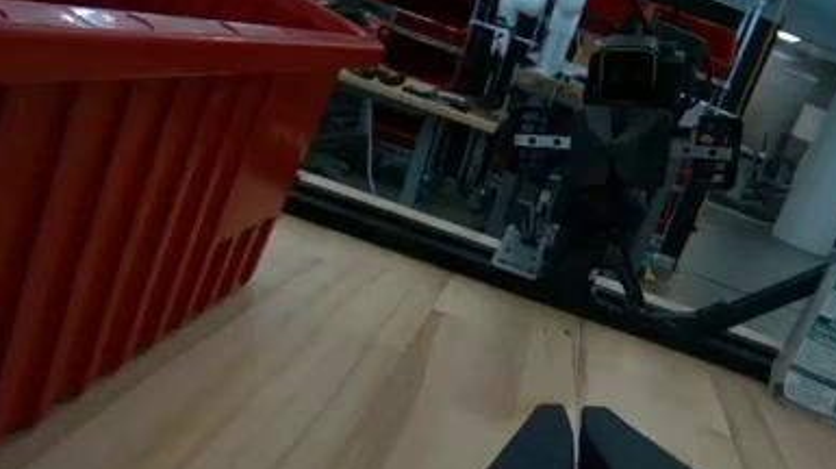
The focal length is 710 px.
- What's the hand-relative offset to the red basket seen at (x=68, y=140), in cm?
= 17.1 to the left; 3.2 up; 15.4 forward
